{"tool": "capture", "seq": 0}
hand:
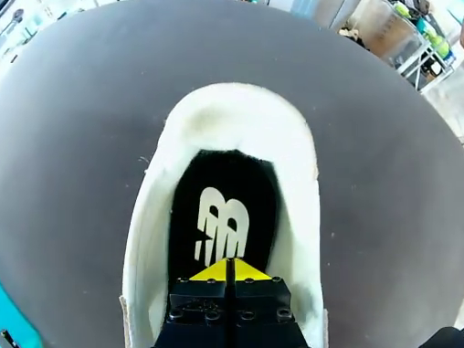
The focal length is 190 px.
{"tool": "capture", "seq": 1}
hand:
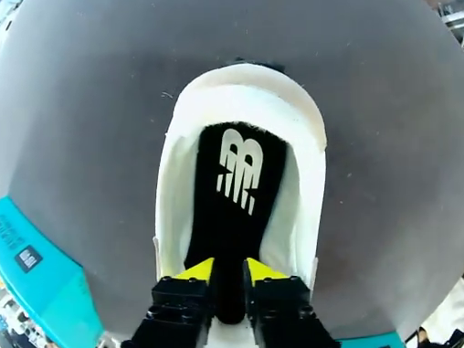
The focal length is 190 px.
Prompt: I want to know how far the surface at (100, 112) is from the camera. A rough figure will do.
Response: 7 inches

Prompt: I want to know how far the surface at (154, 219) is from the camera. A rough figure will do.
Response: 8 inches

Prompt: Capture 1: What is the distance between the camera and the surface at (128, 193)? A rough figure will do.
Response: 7 inches

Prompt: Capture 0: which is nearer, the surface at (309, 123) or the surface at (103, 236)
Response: the surface at (103, 236)

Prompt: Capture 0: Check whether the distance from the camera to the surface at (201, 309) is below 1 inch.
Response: no

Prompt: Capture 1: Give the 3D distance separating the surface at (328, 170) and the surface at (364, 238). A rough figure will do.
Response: 4 inches

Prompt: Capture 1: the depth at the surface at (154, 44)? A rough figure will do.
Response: 6 inches

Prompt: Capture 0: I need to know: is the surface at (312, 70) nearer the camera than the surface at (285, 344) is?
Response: no

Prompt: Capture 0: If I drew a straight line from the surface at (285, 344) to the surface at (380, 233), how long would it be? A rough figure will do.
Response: 7 inches

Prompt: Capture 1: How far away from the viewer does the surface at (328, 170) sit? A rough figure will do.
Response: 6 inches

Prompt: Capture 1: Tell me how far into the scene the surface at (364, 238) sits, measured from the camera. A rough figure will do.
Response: 7 inches

